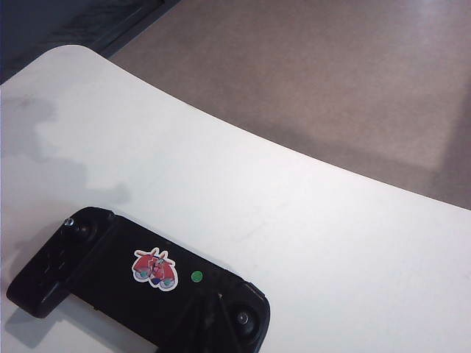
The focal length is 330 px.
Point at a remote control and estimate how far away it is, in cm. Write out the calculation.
Location: (111, 273)
Opposite edges: (36, 253), (269, 321)
Apparent size = √((269 - 36)² + (321 - 253)²) = 243 px
Actual size ≈ 21.5 cm
Depth = focal length × actual size / apparent size = 330 × 21.5 / 243 = 29.2 cm
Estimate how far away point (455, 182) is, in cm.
124.1
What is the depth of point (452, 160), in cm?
129.7
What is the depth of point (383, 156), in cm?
131.3
